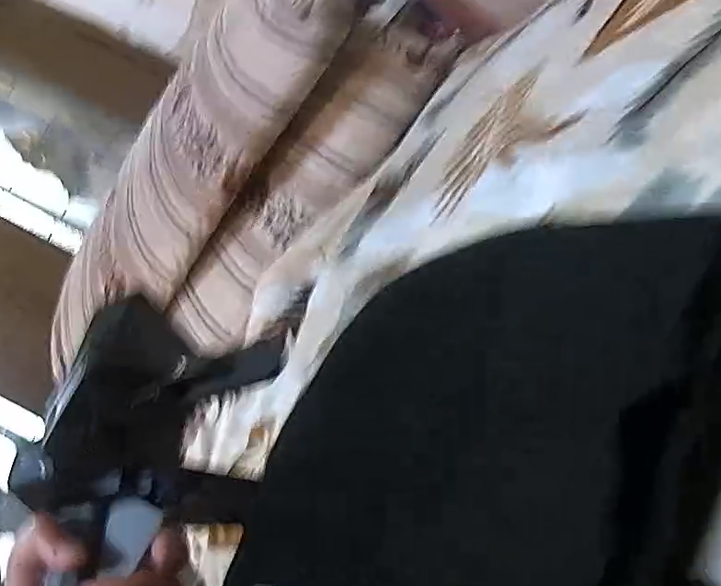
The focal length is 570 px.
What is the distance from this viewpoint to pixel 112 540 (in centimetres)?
21.7

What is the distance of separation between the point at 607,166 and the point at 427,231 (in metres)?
0.164

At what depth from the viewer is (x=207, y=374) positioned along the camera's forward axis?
0.679ft

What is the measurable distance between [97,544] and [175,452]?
56 millimetres

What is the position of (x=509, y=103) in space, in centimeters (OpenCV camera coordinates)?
(10.3, -14.6, 39.9)

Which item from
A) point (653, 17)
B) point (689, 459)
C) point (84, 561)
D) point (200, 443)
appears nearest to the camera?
point (689, 459)

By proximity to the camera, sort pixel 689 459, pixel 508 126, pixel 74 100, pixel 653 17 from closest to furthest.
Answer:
pixel 689 459
pixel 653 17
pixel 508 126
pixel 74 100

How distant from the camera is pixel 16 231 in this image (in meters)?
1.230

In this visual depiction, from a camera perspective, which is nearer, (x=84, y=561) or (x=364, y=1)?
(x=84, y=561)

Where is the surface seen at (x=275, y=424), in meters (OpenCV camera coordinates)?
(-0.070, 0.103, 0.446)

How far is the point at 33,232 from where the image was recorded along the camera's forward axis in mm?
1261

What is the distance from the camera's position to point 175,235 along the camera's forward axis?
2.238ft

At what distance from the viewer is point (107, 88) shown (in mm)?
1368

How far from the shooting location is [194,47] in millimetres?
743

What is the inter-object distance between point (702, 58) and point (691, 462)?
21.0 centimetres

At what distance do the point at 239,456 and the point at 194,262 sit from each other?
0.326 metres

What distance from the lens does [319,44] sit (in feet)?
1.813

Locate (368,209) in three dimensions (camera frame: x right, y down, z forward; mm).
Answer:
(6, -80, 541)

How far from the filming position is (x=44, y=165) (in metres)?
1.305

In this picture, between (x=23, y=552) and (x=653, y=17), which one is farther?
(x=653, y=17)

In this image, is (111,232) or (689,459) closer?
(689,459)

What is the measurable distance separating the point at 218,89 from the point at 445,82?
0.257m

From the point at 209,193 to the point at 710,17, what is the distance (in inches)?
21.25
